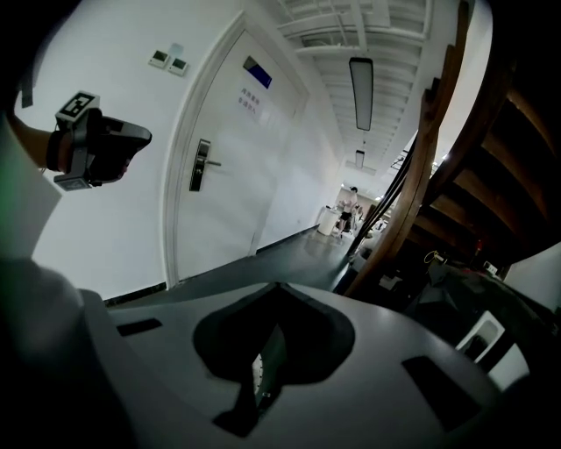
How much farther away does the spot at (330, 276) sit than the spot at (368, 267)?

0.92 m

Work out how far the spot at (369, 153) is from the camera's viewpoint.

2.79 m

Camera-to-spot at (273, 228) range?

1.89 m

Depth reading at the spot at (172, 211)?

0.70 m

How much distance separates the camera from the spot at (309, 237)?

3.18 m

